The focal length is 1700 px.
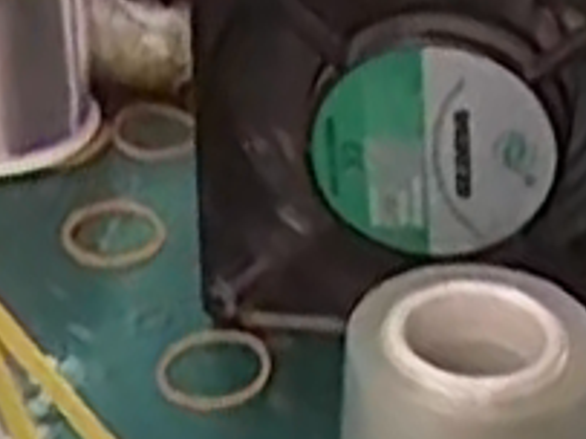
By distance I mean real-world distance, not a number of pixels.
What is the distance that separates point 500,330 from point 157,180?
0.182m

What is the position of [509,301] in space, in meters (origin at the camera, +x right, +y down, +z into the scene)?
(0.047, 0.018, 0.364)

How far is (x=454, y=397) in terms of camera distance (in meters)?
0.343

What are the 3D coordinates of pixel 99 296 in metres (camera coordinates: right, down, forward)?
(-0.054, 0.021, 0.474)

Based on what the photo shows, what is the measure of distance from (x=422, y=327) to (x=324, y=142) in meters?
0.077

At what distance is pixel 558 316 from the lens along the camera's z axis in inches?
14.20

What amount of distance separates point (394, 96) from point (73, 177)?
142 mm

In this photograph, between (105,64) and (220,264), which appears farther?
(105,64)

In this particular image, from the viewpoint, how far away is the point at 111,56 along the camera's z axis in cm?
55.3

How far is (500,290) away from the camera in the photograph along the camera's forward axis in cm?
36.6

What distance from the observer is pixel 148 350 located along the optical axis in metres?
0.452

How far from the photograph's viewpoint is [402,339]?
0.353 m

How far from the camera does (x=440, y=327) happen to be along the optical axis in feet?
1.195

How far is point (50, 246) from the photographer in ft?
1.621

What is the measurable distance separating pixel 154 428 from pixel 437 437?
100mm

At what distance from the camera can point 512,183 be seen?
16.52 inches

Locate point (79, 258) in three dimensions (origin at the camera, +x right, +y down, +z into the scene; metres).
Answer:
(-0.062, 0.011, 0.491)

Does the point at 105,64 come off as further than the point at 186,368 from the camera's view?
Yes

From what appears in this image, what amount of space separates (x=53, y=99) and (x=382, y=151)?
0.155 metres
